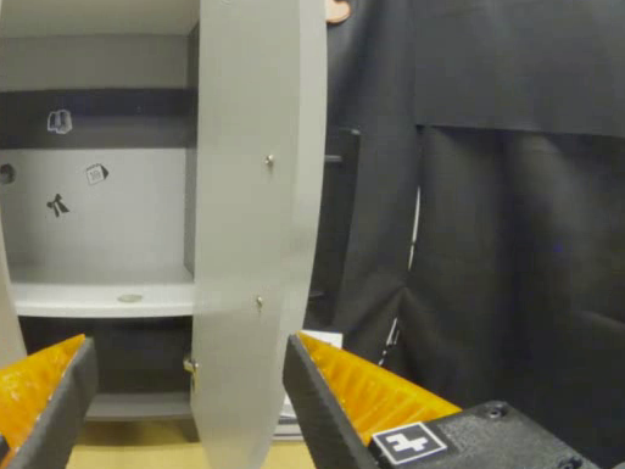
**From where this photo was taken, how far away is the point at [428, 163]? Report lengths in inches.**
approximately 46.2 in

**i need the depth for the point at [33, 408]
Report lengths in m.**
approximately 0.081 m

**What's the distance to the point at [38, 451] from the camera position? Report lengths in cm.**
approximately 6.6 cm

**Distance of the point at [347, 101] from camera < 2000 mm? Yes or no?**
yes

